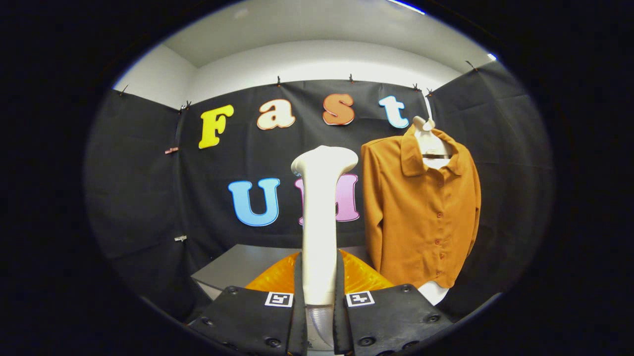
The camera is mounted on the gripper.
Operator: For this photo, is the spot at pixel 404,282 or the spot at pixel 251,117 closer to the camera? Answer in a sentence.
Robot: It's the spot at pixel 404,282.
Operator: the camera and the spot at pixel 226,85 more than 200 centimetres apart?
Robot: no
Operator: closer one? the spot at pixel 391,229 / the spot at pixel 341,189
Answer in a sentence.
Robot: The nearer one is the spot at pixel 391,229.
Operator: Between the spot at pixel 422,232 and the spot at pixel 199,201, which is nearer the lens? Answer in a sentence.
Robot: That's the spot at pixel 422,232.
